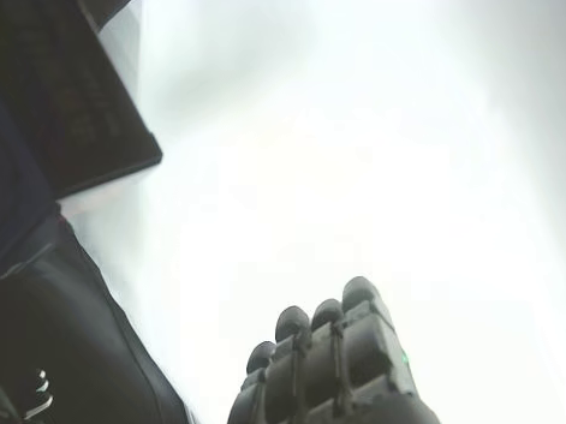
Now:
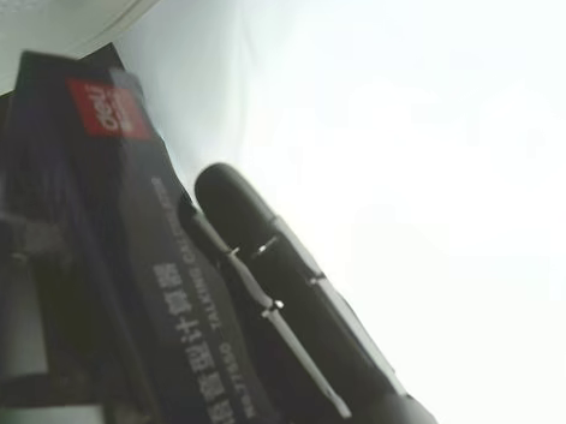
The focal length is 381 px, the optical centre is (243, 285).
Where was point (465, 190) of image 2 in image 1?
[296, 261]
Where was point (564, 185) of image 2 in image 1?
[351, 245]
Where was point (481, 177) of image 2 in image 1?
[302, 250]
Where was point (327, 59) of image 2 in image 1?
[191, 188]
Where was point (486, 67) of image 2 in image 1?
[279, 178]
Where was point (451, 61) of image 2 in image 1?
[260, 178]
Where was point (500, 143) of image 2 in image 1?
[304, 225]
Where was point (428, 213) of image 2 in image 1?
[279, 283]
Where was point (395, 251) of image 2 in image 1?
[268, 317]
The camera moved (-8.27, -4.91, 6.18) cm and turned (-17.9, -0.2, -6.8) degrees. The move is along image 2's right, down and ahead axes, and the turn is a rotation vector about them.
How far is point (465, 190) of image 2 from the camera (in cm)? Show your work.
In image 1: (296, 261)
Lens distortion: small
Without the rotation = (296, 261) rotated by (17.9, 0.2, 6.8) degrees = (311, 142)
Shift in x = 311 - 465 = -154 px
Pixels from centre = 311 - 243 = 68 px
Depth = (focal length * move right - pixels from centre * move ahead) / shift = (381 * (-8.27) - 68 * 6.18) / (-154) = (-3150.87 - 420.24) / (-154) = -3571.11 / (-154) = 23.2 cm
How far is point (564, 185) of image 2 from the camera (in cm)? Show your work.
In image 1: (351, 245)
Lens distortion: too large to triangulate
Estimated depth: about 19.2 cm
